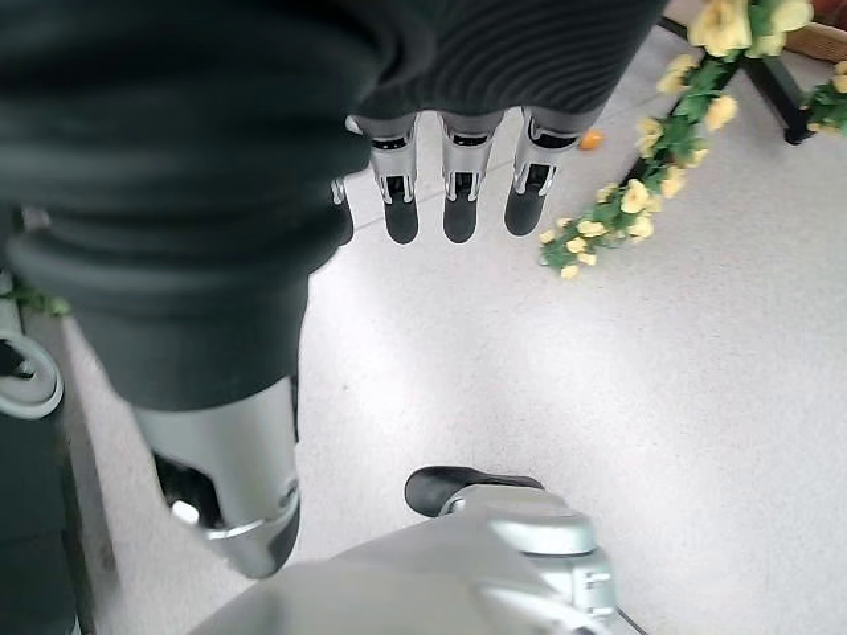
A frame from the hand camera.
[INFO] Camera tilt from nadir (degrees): 17
